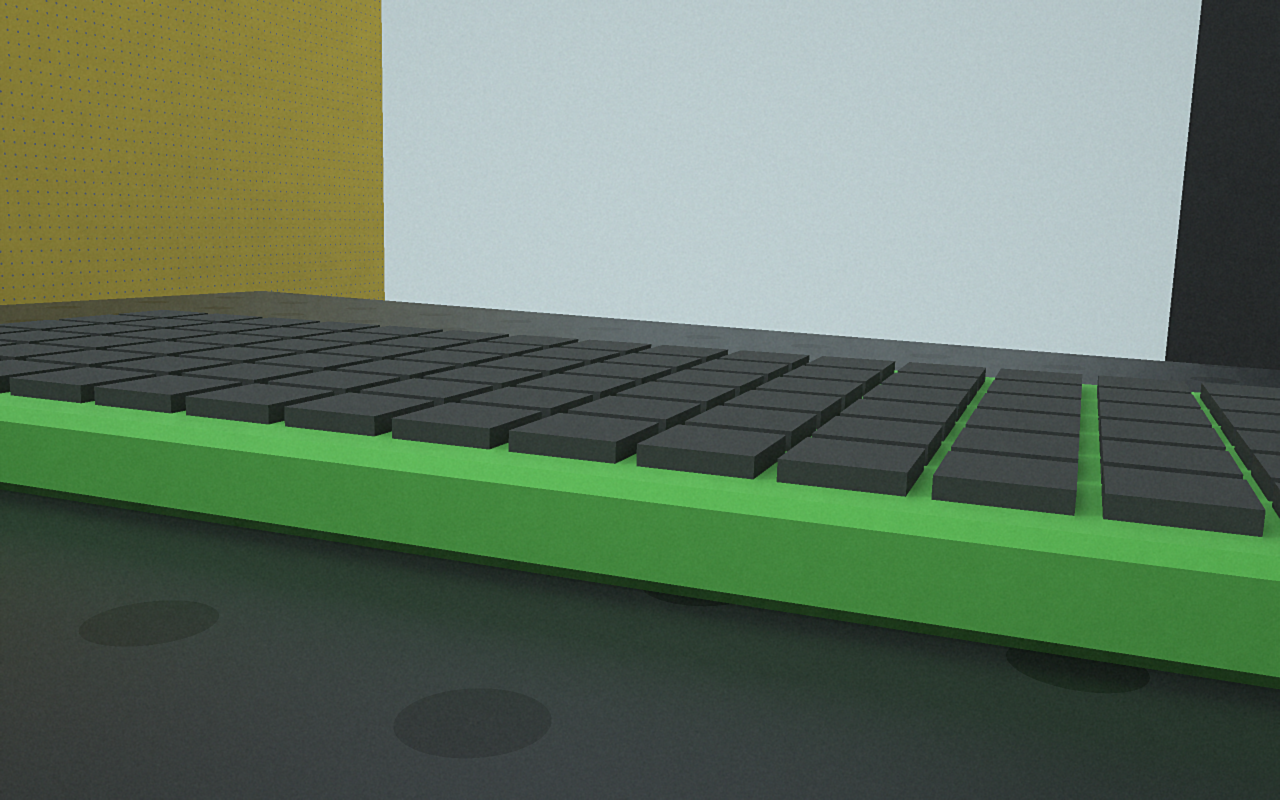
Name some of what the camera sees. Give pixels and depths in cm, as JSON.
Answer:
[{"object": "keyboard", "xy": [694, 483], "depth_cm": 13.8}]

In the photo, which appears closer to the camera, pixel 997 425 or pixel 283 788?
pixel 283 788

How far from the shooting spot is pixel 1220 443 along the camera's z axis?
0.157 meters

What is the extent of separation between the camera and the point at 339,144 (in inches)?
179.60

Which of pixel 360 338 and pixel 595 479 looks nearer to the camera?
pixel 595 479

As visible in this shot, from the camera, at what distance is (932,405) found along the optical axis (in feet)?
0.603

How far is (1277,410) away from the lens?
0.617 feet

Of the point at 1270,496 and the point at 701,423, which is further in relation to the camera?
the point at 701,423

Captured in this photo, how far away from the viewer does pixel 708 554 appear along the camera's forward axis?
134 millimetres

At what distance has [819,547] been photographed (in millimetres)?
129

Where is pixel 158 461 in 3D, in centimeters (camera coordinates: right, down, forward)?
(-7.1, 0.9, 16.5)

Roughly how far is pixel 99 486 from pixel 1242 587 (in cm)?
15.5

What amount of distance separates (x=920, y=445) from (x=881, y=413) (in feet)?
0.078

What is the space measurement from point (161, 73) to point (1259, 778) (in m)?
4.051

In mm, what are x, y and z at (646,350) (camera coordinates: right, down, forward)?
(1, -11, 250)

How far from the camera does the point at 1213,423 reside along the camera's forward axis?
0.628 feet

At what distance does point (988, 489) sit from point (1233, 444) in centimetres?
6.5

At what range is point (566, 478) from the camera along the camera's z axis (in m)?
0.142
